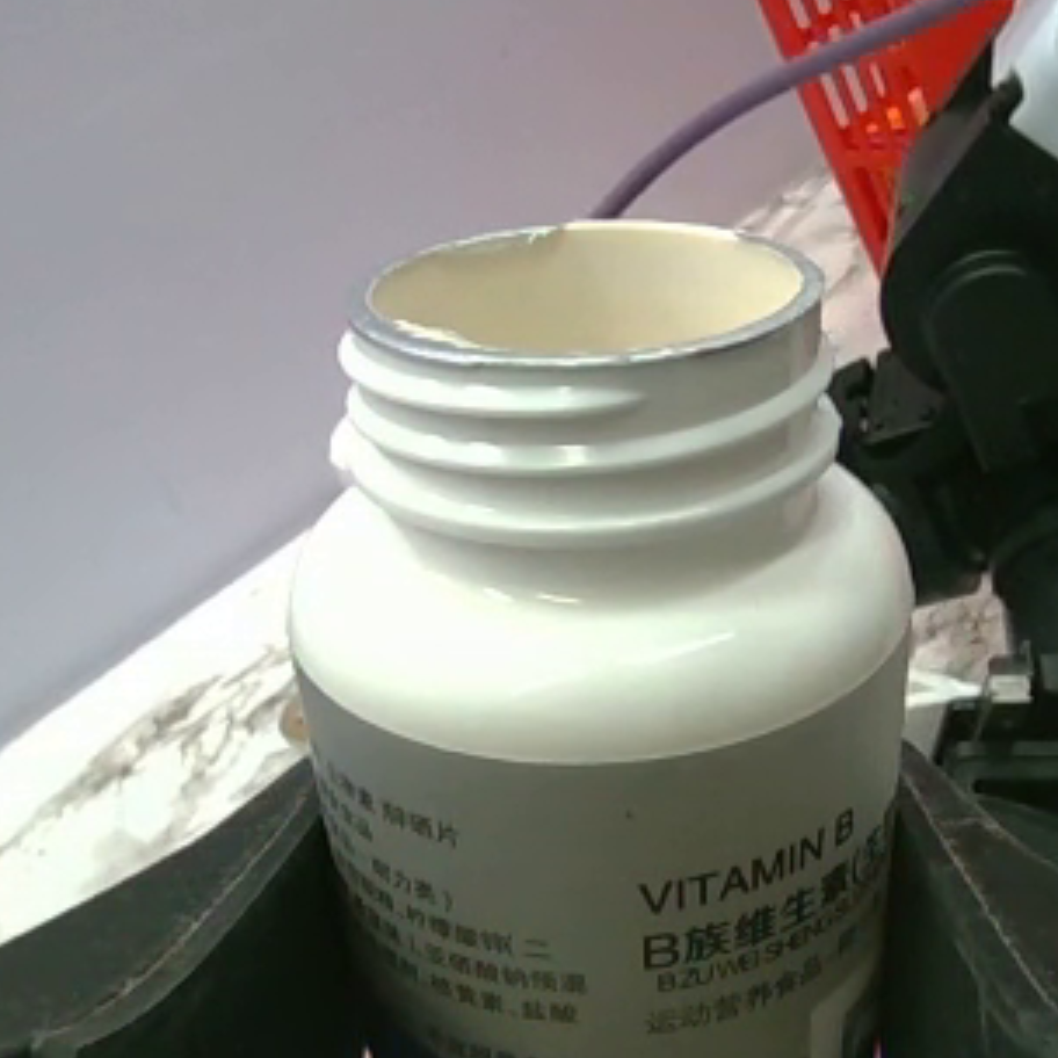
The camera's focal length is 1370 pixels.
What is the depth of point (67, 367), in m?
0.669
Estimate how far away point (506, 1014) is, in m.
0.104
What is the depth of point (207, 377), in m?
0.715
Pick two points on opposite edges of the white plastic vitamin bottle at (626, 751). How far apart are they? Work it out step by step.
Real size: about 4.5 cm
Endpoints: (324, 808), (902, 700)
Apparent size = sqrt((902 - 324)^2 + (808 - 700)^2) = 588 px
